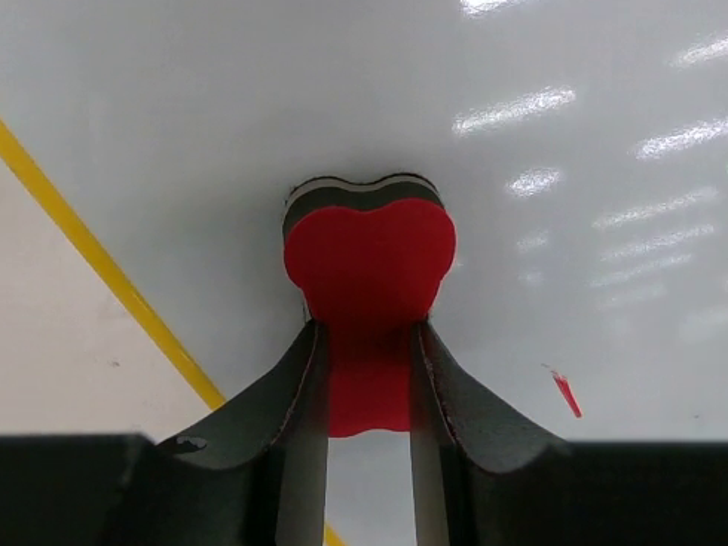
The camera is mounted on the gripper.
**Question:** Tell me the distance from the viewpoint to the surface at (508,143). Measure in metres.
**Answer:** It's 0.132 m away.

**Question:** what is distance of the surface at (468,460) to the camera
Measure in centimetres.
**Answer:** Around 6.6 cm.

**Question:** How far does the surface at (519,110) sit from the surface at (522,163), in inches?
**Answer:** 0.5 in

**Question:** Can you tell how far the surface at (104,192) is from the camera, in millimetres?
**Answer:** About 140 mm.

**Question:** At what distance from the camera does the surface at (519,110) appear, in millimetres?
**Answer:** 128 mm.

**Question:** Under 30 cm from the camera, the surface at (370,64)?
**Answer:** Yes

